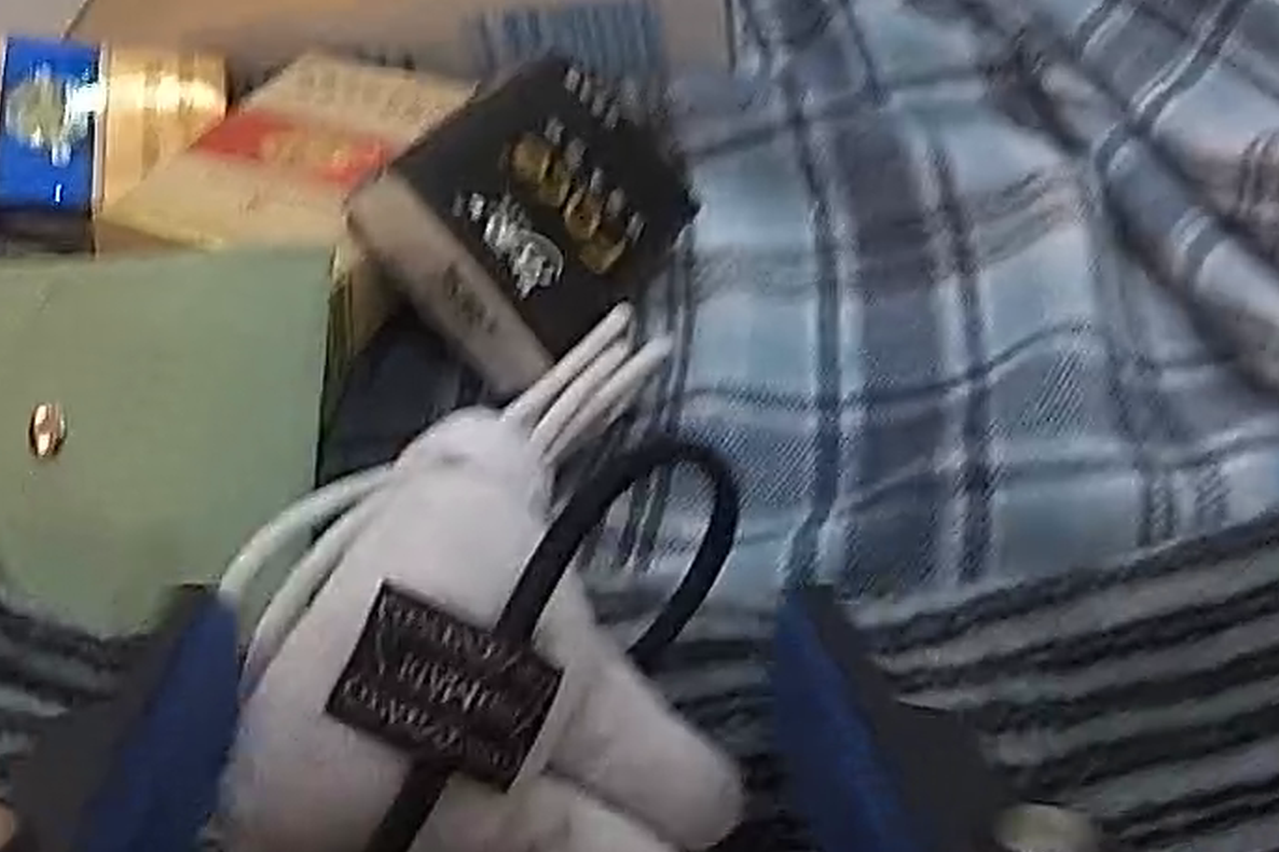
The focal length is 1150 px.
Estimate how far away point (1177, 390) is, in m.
0.187
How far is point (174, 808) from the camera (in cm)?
8.8
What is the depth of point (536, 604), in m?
0.111
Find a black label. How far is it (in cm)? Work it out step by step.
Location: (459, 698)
Edges: (355, 648), (538, 736)
Size in pixels = √((538 - 355)² + (736 - 648)²) = 203 px
Physical size ≈ 1.9 cm
Distance from the camera = focal length × physical size / size in pixels = 1150 × 1.9 / 203 = 10.8 cm
